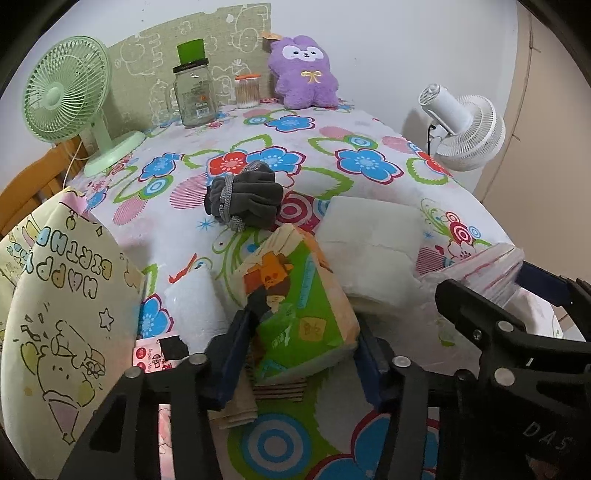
1. From where the camera stands, is the spot at pixel (x=270, y=88) or the spot at pixel (x=412, y=292) closer?
Options: the spot at pixel (x=270, y=88) | the spot at pixel (x=412, y=292)
the spot at pixel (x=412, y=292)
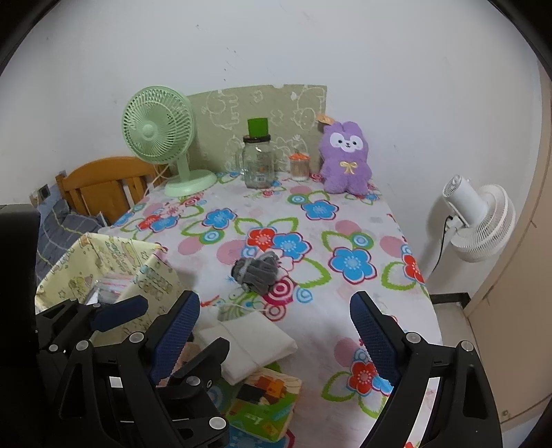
2. From where the camera stands, is the spot at pixel (x=342, y=381) or the spot at pixel (x=173, y=254) closer?
Options: the spot at pixel (x=173, y=254) | the spot at pixel (x=342, y=381)
the spot at pixel (x=342, y=381)
